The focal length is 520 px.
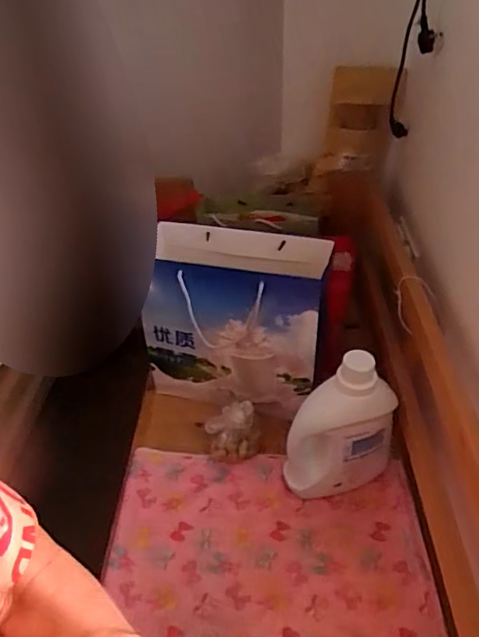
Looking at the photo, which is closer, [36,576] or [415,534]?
[36,576]

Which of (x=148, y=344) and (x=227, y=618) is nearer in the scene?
(x=227, y=618)

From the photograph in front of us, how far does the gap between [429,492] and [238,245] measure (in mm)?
523

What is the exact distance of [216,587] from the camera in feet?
2.53

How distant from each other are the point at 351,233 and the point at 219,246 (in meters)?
0.28

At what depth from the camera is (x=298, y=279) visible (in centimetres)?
79.9

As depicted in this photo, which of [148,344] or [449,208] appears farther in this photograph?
[449,208]

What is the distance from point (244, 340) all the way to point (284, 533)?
1.050ft

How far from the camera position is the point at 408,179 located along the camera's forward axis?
1.25m

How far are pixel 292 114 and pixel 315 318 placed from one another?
593mm

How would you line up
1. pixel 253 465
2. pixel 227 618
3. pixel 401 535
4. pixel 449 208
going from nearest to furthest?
1. pixel 227 618
2. pixel 401 535
3. pixel 253 465
4. pixel 449 208

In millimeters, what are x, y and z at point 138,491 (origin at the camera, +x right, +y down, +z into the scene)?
(-173, 297, 891)

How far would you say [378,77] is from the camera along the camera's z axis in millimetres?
1041

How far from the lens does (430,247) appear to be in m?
1.48

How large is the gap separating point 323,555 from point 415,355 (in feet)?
1.14

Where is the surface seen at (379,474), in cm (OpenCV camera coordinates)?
(24.1, 27.0, 89.6)

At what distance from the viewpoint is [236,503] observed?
869 mm

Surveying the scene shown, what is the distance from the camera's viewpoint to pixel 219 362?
953 mm

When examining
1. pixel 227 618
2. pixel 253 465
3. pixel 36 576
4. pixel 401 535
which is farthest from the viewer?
pixel 253 465

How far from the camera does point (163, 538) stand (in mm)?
830

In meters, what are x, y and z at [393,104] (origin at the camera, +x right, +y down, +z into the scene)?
(0.320, -0.447, 1.077)

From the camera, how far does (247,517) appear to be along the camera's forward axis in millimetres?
848

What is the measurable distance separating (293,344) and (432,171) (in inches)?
26.08
